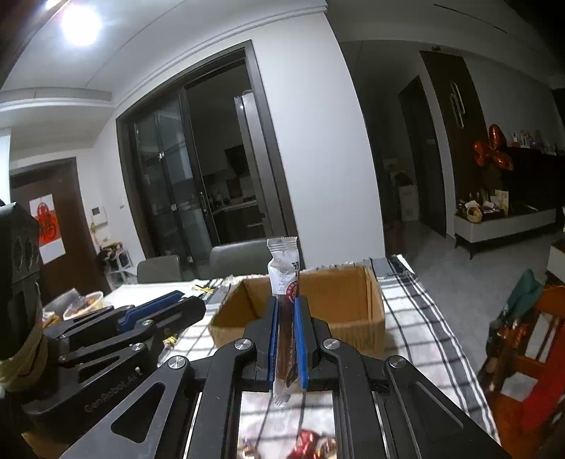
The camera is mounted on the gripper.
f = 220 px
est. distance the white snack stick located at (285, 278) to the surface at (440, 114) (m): 2.6
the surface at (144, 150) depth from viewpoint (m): 1.6
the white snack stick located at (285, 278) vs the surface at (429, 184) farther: surface at (429, 184)
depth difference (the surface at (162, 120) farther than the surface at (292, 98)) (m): 0.3
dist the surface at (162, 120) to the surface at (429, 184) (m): 3.3
